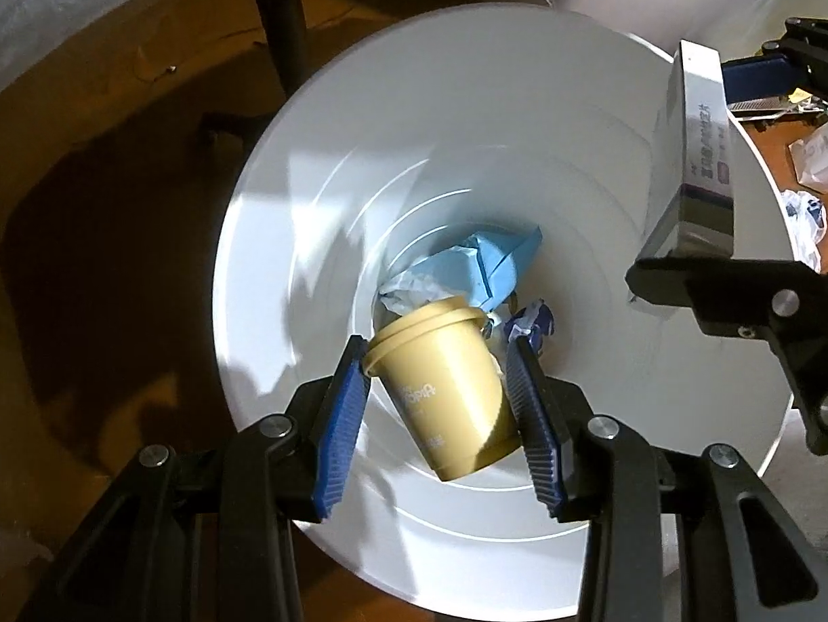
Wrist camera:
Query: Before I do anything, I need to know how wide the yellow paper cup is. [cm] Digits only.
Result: 2.6
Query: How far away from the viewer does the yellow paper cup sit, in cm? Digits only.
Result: 9.3
